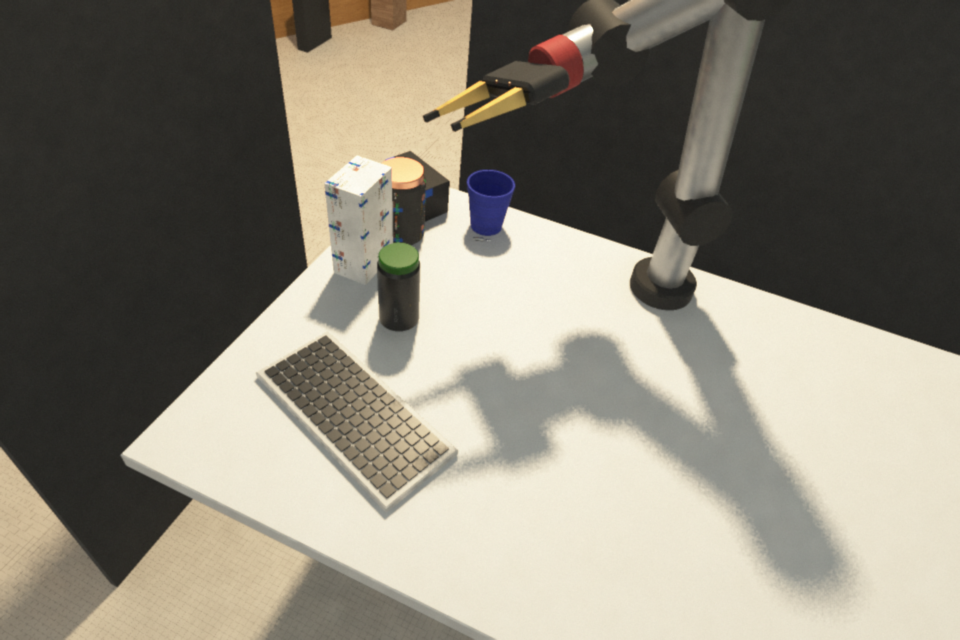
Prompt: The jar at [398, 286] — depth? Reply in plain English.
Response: The camera sees the jar at [398, 286] at a depth of 38.5 inches.

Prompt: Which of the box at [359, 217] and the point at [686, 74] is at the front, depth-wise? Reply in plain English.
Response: Of the box at [359, 217] and the point at [686, 74], nearest the camera position is the box at [359, 217].

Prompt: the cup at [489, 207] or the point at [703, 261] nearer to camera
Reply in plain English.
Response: Between the cup at [489, 207] and the point at [703, 261], the lens is nearest to the cup at [489, 207].

